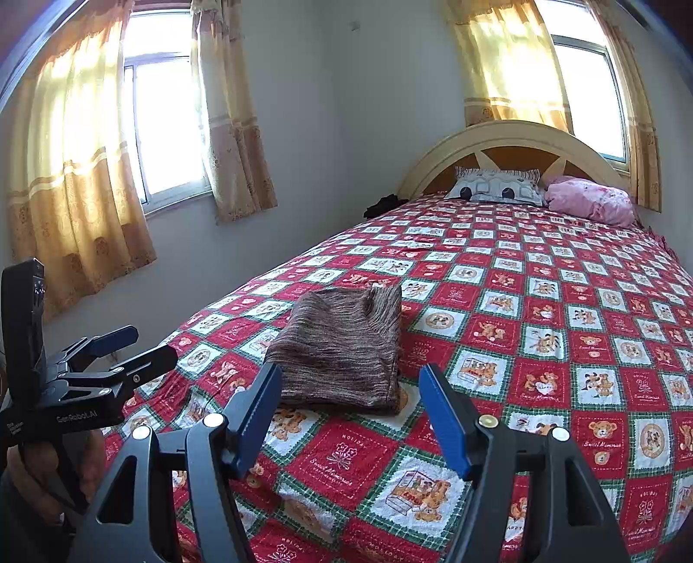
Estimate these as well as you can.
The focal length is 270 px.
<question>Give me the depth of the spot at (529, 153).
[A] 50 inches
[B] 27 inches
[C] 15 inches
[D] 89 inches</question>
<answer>A</answer>
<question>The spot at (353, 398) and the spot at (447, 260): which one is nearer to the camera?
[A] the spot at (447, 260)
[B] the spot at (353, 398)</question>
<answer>B</answer>
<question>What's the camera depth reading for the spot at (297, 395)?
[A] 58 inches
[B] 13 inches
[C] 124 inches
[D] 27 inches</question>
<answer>B</answer>
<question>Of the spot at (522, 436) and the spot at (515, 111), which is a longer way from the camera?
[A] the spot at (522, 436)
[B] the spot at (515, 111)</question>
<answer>B</answer>
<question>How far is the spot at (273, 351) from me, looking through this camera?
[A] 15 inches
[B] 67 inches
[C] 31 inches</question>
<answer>A</answer>
